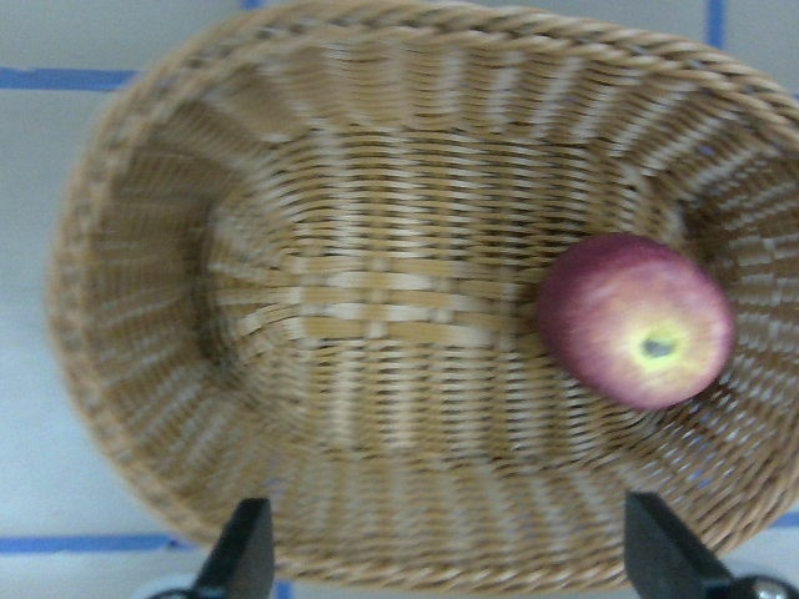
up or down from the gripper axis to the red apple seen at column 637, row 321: Up.
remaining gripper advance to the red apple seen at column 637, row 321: 8.1cm.
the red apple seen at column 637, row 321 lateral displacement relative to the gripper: 8.3cm to the right.
